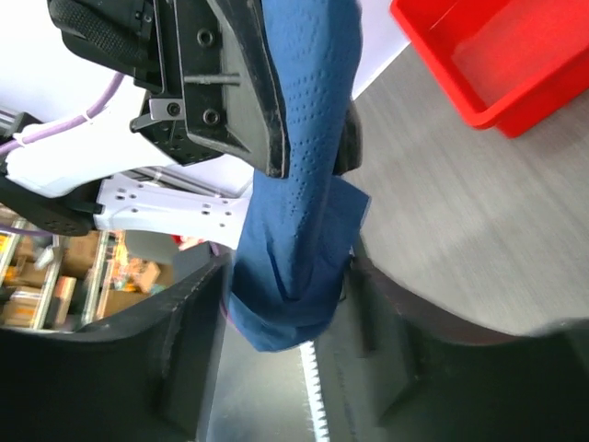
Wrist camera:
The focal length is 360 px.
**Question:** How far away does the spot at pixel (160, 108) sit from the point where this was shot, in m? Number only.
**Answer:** 0.160

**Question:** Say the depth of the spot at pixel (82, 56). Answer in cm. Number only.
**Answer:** 22.9

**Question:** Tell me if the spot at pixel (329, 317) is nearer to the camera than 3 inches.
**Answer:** no

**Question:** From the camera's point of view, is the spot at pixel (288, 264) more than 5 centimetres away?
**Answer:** yes

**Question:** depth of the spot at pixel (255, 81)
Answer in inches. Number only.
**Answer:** 3.8

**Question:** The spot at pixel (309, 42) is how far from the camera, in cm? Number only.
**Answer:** 7.1

